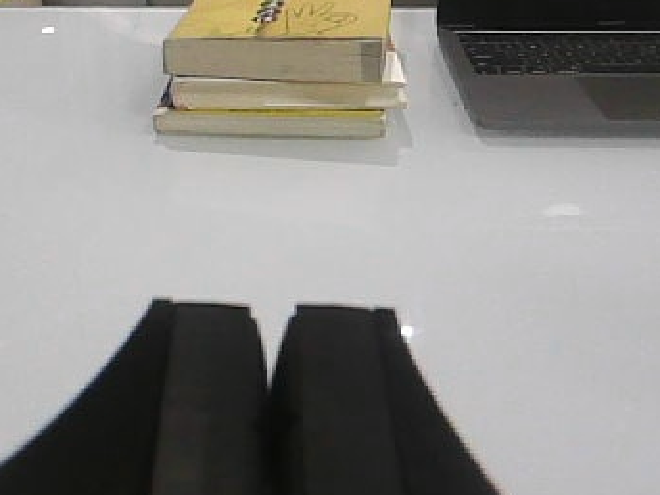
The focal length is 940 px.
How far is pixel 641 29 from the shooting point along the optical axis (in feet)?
2.63

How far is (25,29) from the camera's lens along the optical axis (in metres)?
0.81

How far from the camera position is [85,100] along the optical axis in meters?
0.67

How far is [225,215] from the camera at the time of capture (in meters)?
0.53

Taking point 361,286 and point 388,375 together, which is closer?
point 388,375

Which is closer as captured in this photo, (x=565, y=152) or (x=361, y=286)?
(x=361, y=286)

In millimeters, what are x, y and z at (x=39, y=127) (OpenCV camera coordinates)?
(-198, -81, 627)

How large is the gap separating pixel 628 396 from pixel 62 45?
0.56 metres

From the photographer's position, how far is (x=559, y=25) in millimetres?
806

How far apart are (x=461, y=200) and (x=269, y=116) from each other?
0.15 meters

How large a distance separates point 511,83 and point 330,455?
633 millimetres

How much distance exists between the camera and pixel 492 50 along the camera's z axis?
0.75m

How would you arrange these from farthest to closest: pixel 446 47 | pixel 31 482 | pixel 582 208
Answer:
pixel 446 47, pixel 582 208, pixel 31 482

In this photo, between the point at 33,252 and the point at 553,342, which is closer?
the point at 553,342

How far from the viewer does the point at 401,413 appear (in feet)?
0.31

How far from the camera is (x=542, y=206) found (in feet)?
1.79

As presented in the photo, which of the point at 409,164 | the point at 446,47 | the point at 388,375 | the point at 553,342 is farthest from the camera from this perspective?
the point at 446,47

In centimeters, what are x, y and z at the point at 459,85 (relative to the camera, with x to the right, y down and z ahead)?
(9.5, -11.9, 68.7)

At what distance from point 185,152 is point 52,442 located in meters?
0.52

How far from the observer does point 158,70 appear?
72.7cm

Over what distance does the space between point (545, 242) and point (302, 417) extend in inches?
17.07

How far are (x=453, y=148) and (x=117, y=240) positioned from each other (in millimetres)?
230

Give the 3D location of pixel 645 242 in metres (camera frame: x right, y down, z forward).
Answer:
(0.166, -0.003, 0.511)
